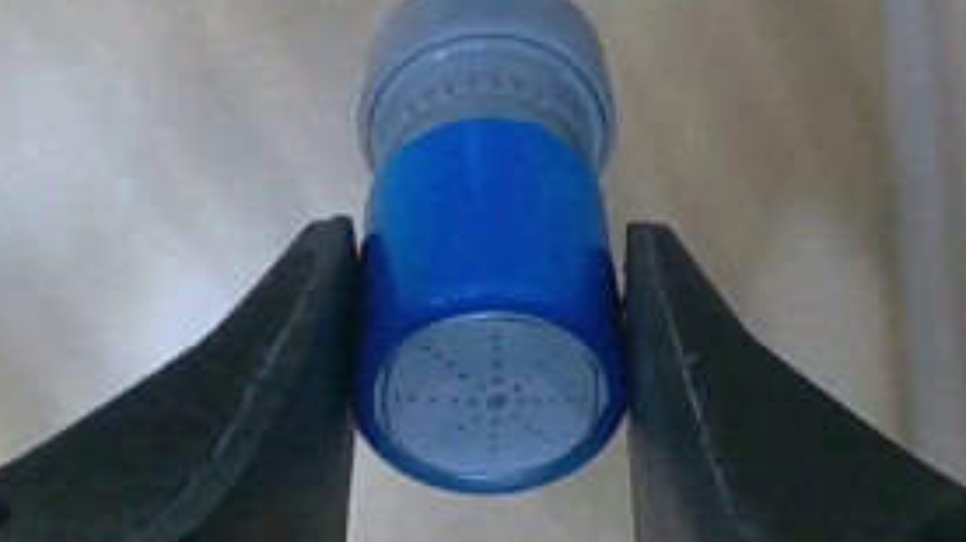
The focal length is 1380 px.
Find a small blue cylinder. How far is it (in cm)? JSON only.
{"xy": [491, 365], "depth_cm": 12.5}
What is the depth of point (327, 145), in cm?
31.1
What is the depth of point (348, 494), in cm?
10.8
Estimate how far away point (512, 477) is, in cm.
13.2
